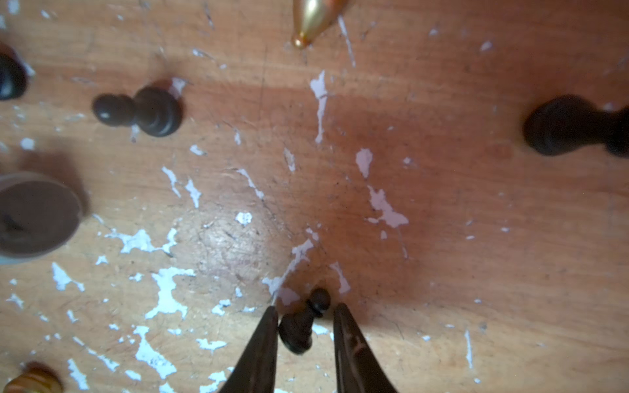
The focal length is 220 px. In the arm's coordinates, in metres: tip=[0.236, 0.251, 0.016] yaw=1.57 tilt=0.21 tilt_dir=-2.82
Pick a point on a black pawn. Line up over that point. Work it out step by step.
Black pawn: at (299, 328)
Where the gripper would land: (308, 317)
Gap right in the image ≈ -0.004 m
Gap up in the image ≈ 0.000 m
Image right, in the arm's axes = (cos(yaw), sin(yaw)) = (cos(1.57), sin(1.57)) = (0.001, 1.000)
Image up, in the arm's axes = (-sin(yaw), cos(yaw)) = (-1.000, 0.001)
Move = gap right × image right + gap up × image up = -0.004 × (0.001, 1.000) + 0.000 × (-1.000, 0.001) = (0.000, -0.004) m
Target = tip + move = (0.236, 0.251) + (0.000, -0.004) = (0.236, 0.247) m
Length of the move = √(0.000² + (-0.004)²) = 0.004 m
Lined up before moving (within 0.02 m)? 0.004 < 0.02, so yes
